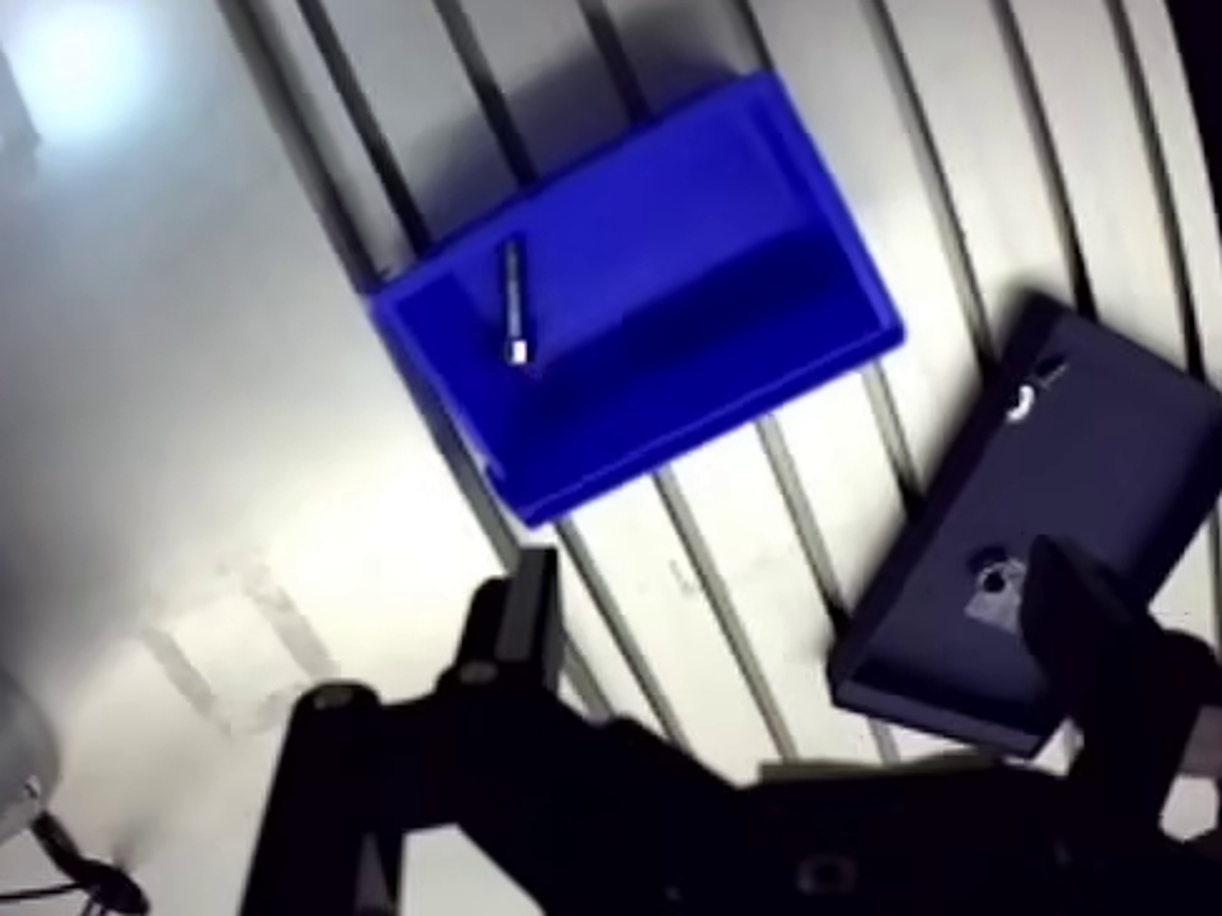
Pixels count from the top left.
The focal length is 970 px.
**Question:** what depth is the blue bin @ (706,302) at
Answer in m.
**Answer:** The camera sees the blue bin @ (706,302) at a depth of 0.383 meters.

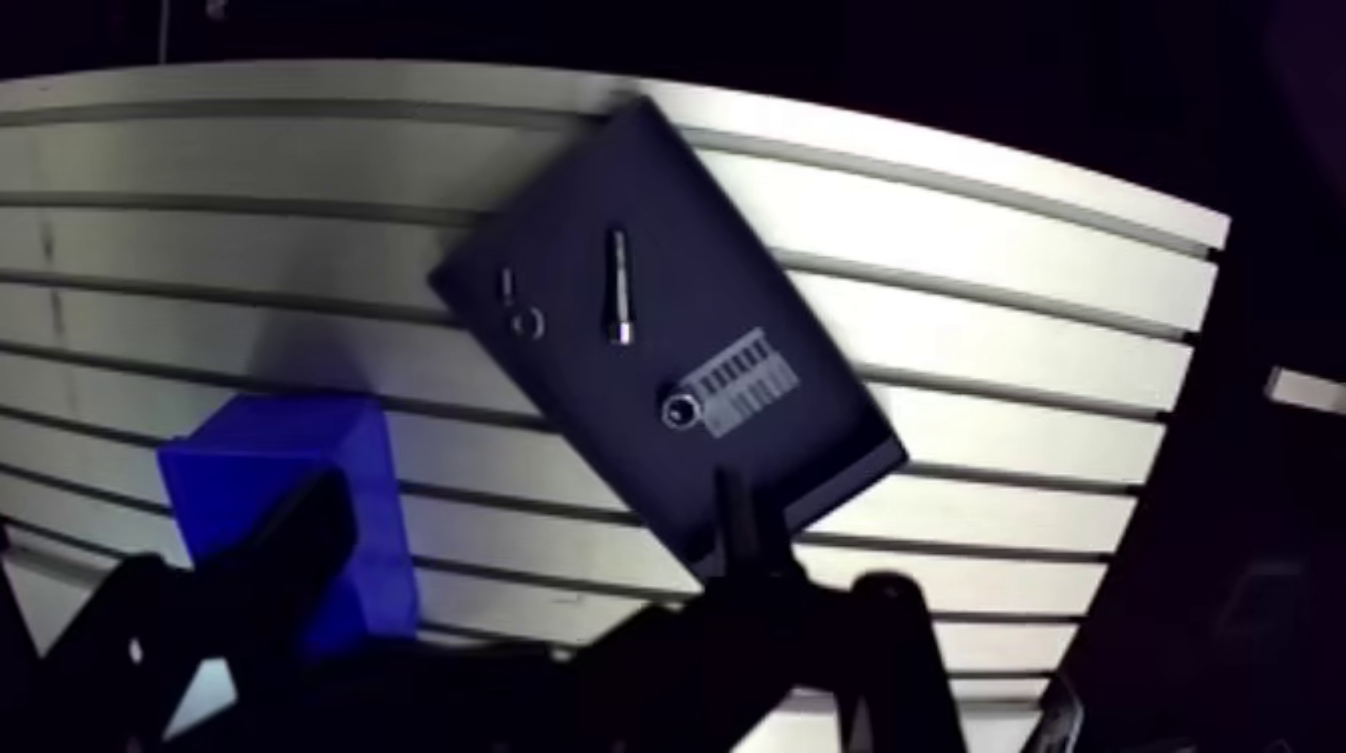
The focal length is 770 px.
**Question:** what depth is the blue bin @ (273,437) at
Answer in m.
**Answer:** The camera sees the blue bin @ (273,437) at a depth of 0.327 meters.

